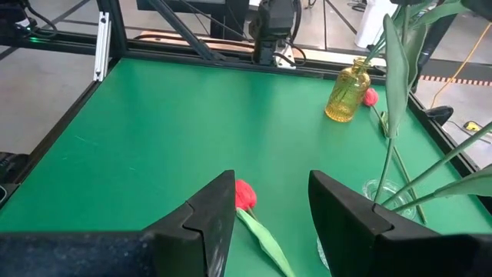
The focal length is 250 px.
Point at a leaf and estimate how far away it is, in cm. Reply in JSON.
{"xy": [397, 62], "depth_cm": 20.0}
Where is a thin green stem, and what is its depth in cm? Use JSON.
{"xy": [392, 139], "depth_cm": 22.4}
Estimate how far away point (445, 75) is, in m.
2.85
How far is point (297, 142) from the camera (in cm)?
47.6
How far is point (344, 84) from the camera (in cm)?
49.4
